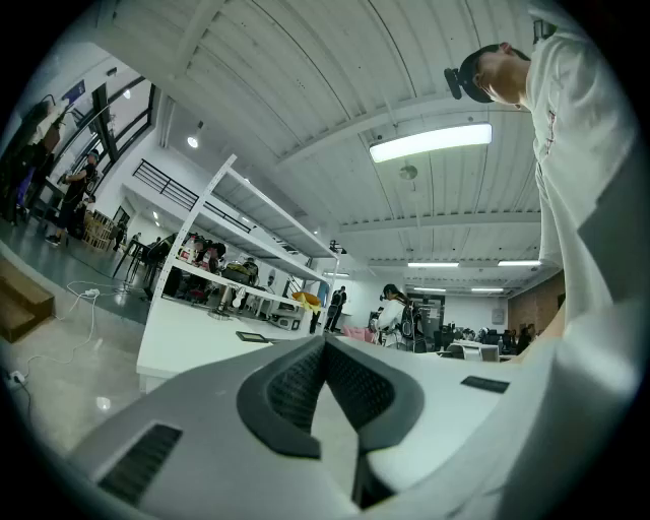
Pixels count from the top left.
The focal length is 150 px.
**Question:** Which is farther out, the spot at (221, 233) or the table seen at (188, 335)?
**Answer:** The spot at (221, 233) is more distant.

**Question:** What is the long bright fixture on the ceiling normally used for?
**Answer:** It is normally used to light up the room.

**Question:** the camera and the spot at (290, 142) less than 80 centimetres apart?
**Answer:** no

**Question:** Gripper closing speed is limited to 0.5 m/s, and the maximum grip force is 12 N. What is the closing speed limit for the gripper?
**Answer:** The gripper's closing speed is limited to 0.5 m/s.

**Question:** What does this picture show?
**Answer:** It shows a gripper's view of a busy, bright workshop-like room, with a person in a white top standing beside a white work surface.

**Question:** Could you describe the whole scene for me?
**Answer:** This is a wide, fisheye view of a large indoor workspace with a white ribbed ceiling and bright lights. Dark gripper jaws sit over a white surface in the foreground, and a person in a white shirt and dark cap stands close by on the right. Farther back there are more people, a white shelving frame, and tables with equipment on them.

